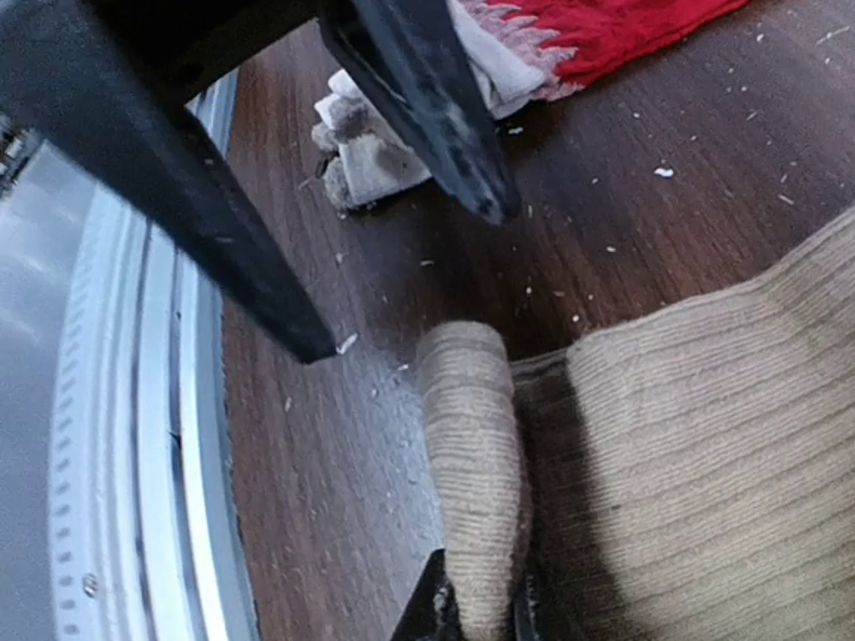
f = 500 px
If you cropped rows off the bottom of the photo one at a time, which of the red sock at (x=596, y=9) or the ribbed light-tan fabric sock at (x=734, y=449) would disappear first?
the ribbed light-tan fabric sock

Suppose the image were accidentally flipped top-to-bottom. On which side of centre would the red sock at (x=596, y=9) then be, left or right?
right

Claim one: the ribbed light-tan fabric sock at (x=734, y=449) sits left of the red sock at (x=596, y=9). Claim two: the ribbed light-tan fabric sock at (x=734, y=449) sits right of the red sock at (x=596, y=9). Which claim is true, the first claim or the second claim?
the second claim

